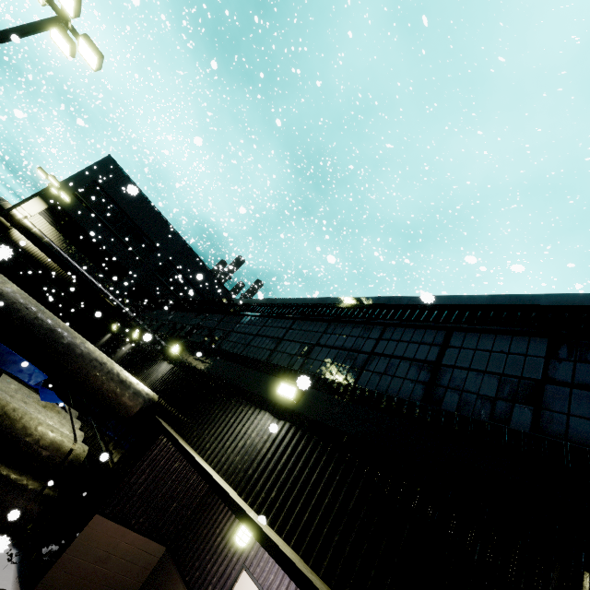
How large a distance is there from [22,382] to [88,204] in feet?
61.3

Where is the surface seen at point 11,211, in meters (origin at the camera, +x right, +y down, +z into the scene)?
(-18.59, -5.47, 19.34)

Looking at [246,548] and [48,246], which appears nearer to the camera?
[246,548]

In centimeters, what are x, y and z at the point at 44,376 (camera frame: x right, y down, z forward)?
(-823, 268, 970)

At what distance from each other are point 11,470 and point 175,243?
22852mm

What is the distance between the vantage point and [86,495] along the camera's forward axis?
6.81m

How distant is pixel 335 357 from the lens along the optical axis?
5.84 metres

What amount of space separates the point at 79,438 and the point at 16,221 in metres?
18.5

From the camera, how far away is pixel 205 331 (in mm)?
10695

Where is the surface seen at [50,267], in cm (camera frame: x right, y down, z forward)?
(-1799, -200, 2169)

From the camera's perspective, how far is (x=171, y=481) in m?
7.06

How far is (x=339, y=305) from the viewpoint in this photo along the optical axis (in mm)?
6742

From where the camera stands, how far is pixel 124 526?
20.9 ft

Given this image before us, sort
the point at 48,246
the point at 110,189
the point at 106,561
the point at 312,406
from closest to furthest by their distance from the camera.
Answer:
the point at 312,406 < the point at 106,561 < the point at 48,246 < the point at 110,189

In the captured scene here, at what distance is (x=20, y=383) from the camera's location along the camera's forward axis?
371 inches

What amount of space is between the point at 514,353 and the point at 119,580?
890 cm

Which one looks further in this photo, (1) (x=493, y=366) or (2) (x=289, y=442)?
(2) (x=289, y=442)

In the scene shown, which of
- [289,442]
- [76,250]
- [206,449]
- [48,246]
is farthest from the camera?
[76,250]

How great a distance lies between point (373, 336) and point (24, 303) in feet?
25.0

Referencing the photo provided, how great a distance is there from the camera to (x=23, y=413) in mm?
7176

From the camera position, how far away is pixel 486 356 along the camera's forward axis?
13.5ft

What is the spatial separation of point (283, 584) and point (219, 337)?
6.17 meters

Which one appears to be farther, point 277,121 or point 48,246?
point 48,246
